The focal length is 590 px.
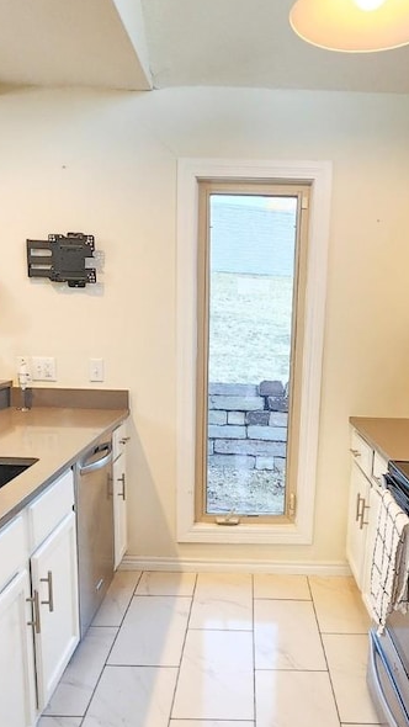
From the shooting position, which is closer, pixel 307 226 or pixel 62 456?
pixel 62 456

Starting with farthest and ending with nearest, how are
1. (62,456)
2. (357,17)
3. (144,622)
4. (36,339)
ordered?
(36,339) > (144,622) > (62,456) > (357,17)

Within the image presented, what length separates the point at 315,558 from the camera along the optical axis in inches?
120

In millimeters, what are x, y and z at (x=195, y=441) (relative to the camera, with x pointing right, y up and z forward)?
(-40, -423, 3054)

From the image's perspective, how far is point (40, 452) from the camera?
6.85 feet

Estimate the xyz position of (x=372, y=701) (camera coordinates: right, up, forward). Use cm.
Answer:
(63, -127, 201)

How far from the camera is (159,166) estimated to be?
2.94 meters

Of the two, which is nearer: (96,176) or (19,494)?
(19,494)

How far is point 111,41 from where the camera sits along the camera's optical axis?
2.44 meters

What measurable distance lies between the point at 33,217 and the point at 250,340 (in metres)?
1.20

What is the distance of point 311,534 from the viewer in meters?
3.02

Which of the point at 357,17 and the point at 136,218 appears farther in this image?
the point at 136,218

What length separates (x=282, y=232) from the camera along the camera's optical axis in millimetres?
3017

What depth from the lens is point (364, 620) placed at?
102 inches

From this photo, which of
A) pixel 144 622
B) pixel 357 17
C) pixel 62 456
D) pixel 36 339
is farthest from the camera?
pixel 36 339

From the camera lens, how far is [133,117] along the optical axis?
294 cm

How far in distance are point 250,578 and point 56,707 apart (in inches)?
49.7

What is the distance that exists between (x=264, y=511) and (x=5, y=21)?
2420mm

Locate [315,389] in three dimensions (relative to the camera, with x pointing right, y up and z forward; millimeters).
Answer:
(572, -147, 2942)

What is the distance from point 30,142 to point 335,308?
1.65m

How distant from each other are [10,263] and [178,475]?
1.33m

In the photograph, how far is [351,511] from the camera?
286 centimetres

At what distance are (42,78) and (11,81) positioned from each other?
0.17 m
